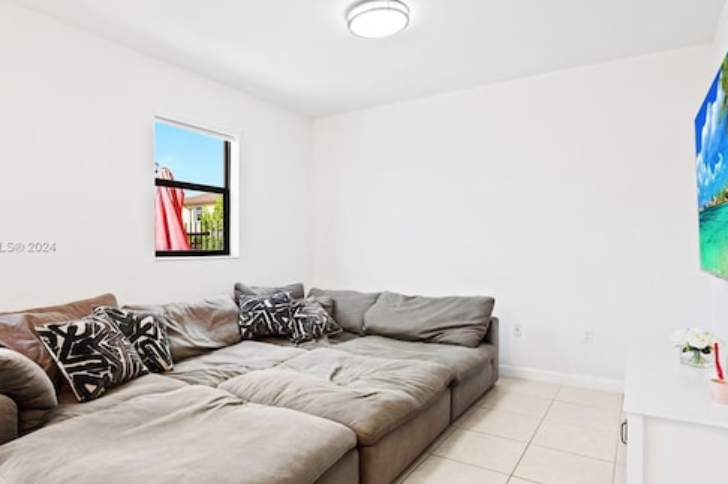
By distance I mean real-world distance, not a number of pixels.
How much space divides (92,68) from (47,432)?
2270 millimetres

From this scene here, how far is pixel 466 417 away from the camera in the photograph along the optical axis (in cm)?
297

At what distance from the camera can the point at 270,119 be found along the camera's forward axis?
4.38m

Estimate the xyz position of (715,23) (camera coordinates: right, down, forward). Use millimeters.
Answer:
(2142, -1336, 2932)

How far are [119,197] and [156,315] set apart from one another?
2.86 feet

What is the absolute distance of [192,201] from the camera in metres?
3.78

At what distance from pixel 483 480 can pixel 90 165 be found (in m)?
2.90

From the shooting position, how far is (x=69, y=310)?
97.7 inches

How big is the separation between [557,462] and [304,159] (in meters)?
3.56

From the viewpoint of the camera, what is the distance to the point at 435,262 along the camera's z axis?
420 cm

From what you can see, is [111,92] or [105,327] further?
[111,92]

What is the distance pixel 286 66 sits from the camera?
3.49 metres

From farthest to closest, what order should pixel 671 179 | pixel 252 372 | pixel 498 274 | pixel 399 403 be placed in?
pixel 498 274, pixel 671 179, pixel 252 372, pixel 399 403

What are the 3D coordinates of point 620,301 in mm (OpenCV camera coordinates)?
(1881, 442, 3463)

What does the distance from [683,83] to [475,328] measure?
2.22m

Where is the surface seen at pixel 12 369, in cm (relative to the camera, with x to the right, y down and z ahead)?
(-132, 48, 166)

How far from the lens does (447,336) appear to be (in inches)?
133

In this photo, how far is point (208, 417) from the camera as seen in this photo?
1870mm

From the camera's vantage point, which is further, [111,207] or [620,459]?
[111,207]

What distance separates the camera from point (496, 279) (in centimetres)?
392

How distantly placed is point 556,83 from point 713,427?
9.33 feet

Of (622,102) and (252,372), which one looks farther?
(622,102)

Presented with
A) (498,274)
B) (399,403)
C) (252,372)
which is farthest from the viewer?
(498,274)
